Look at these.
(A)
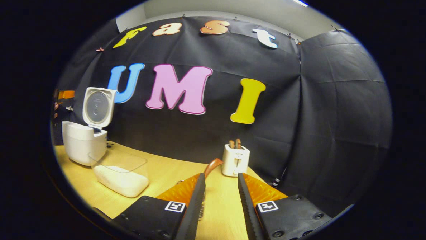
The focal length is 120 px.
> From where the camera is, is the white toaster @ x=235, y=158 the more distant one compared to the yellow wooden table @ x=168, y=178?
yes
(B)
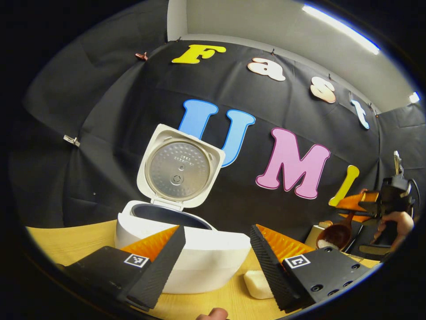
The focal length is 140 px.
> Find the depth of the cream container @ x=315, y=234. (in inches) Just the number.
20.7
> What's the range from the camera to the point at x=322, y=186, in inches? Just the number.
21.8
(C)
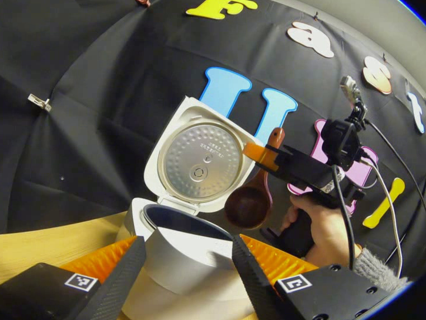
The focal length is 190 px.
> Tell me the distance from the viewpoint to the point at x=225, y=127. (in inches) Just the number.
16.0
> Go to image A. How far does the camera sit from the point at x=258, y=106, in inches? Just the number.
26.4
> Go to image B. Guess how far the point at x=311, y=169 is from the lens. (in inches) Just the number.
21.8
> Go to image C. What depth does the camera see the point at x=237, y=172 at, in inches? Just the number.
17.8
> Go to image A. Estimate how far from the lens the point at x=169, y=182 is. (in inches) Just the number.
15.4
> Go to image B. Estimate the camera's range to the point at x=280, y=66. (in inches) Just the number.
24.8
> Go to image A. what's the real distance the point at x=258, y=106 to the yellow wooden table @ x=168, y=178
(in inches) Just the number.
26.4
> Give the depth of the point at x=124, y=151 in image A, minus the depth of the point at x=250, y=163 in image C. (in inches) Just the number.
5.3
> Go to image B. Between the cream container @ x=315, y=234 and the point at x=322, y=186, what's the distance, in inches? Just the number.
12.6
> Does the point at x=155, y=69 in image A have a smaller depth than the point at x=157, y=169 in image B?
no
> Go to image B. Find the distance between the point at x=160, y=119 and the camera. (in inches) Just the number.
23.9
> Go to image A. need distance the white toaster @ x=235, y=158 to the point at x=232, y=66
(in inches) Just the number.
23.7
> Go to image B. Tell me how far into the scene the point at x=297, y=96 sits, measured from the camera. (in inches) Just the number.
23.5
